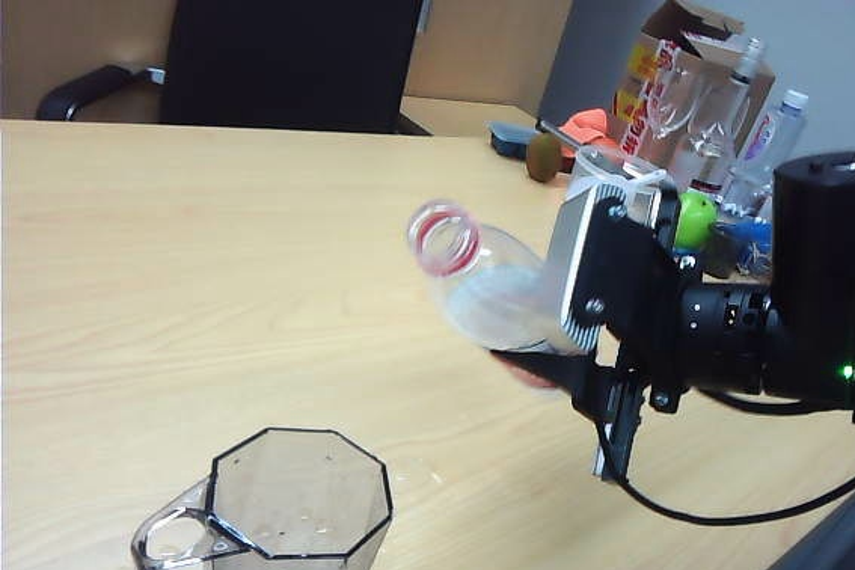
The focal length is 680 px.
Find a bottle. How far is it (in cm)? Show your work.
Position in the image: (704, 151)
Edge pixels: (698, 105), (739, 124)
Size in the image = sqrt((739 - 698)^2 + (124 - 105)^2) = 45 px
Actual size: about 7.4 cm
Distance = focal length * actual size / size in the image = 680 * 7.4 / 45 = 111.8 cm
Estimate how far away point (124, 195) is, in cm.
69.5
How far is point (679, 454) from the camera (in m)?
0.611
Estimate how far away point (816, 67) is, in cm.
191.4
